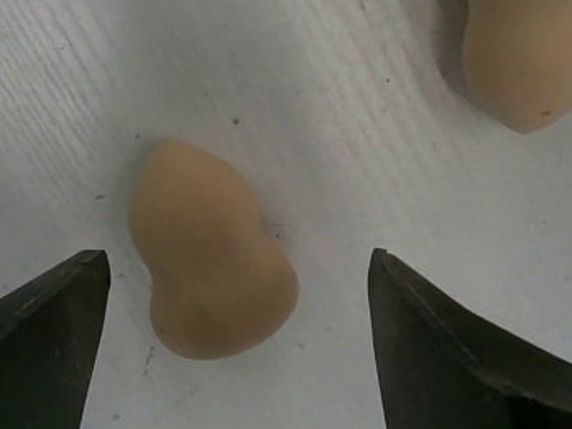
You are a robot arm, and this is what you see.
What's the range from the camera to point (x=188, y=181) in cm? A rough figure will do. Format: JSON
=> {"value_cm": 16}
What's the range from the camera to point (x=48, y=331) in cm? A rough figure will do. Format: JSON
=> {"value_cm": 11}
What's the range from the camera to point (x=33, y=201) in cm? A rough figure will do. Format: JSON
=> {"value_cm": 18}
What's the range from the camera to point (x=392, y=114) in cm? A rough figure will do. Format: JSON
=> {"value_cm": 18}
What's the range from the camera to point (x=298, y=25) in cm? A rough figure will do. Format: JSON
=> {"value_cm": 17}
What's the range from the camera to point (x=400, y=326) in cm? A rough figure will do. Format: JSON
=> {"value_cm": 12}
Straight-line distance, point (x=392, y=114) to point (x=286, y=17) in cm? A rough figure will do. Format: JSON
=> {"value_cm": 4}
